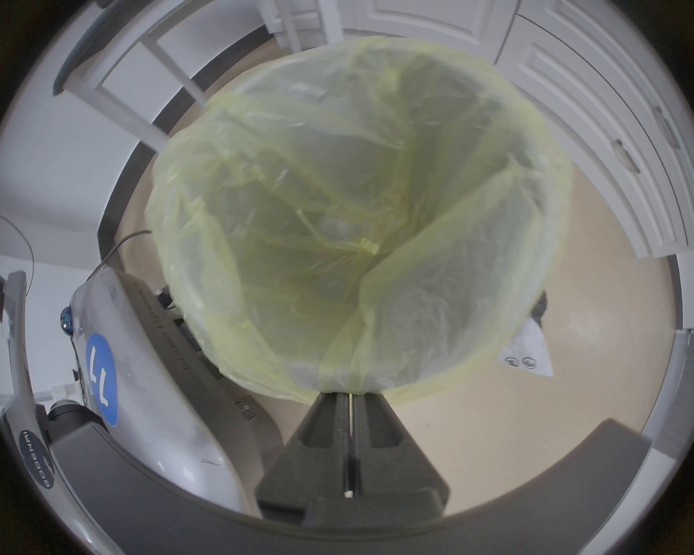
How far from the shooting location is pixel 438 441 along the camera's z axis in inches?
10.31

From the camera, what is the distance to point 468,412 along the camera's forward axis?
257 mm

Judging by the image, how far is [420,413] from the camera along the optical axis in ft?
0.892

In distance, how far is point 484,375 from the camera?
258 mm

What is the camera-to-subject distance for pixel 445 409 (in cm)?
26.5

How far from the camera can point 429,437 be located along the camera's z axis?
0.266m
